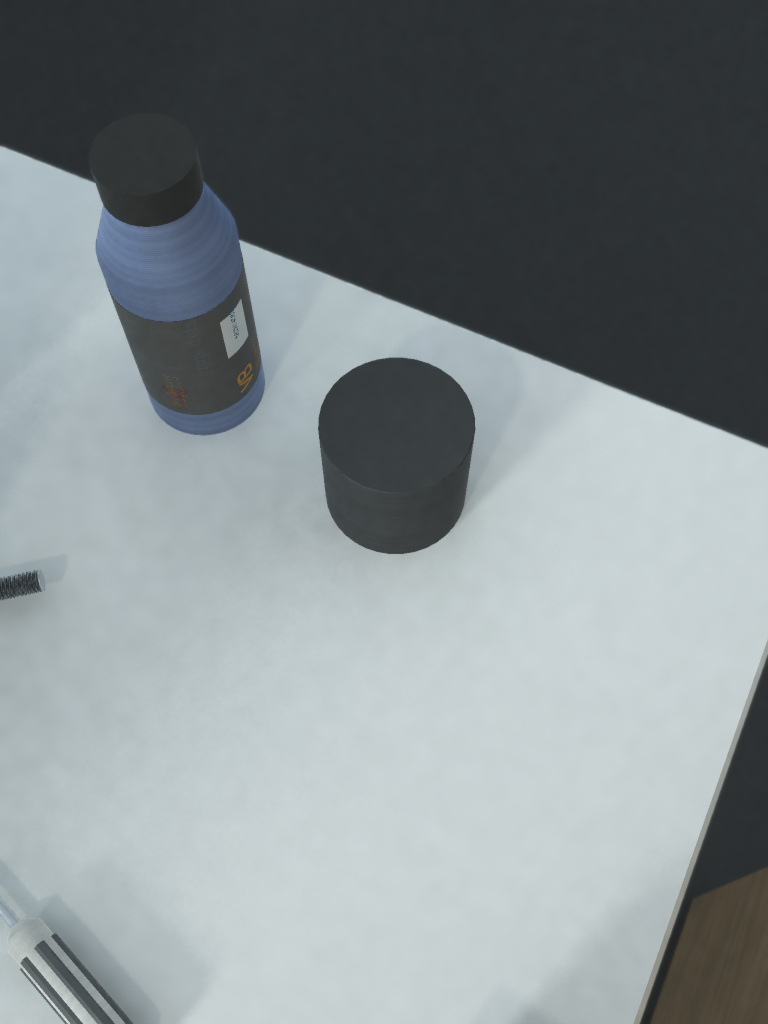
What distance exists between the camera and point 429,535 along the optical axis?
1.236 feet

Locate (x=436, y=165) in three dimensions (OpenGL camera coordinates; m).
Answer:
(0.074, 0.489, -1.545)

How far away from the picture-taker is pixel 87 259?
44.0 cm

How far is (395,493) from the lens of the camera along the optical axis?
0.341 metres

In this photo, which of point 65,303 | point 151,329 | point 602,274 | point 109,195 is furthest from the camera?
point 602,274

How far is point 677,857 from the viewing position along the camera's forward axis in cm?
34.1

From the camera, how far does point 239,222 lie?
1.502 meters

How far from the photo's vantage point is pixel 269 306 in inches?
16.95

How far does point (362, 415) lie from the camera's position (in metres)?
0.353

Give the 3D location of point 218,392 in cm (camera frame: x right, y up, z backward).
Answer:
(-5.8, 4.2, -38.2)

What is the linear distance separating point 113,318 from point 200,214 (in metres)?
0.121

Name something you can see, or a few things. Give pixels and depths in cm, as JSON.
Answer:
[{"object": "cylinder", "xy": [396, 453], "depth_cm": 34.7}]

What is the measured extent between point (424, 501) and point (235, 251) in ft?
0.320

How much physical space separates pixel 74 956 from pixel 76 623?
107mm

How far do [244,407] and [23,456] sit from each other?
0.273 ft

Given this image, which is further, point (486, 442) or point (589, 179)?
point (589, 179)

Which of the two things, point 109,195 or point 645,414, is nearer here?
point 109,195

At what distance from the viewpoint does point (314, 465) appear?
1.313 ft
